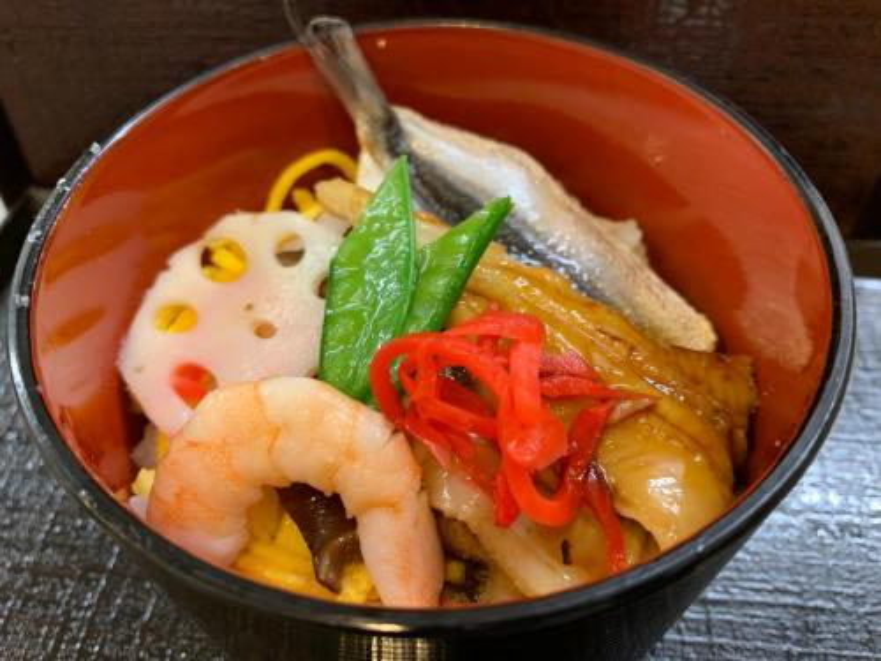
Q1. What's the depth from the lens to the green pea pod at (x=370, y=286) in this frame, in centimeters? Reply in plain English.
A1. Relative to the camera, the green pea pod at (x=370, y=286) sits at a depth of 22.3 centimeters.

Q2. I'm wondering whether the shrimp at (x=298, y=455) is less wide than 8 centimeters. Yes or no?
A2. yes

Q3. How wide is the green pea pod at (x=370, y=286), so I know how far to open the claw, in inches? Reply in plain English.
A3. The width of the green pea pod at (x=370, y=286) is 0.5 inches.

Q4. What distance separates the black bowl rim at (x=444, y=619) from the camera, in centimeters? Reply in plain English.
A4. The range from the camera to the black bowl rim at (x=444, y=619) is 16.7 centimeters.

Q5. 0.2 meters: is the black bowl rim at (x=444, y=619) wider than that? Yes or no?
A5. no

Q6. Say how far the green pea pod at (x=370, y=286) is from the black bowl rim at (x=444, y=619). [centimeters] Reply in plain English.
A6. The segment joining the green pea pod at (x=370, y=286) and the black bowl rim at (x=444, y=619) has a length of 7.0 centimeters.

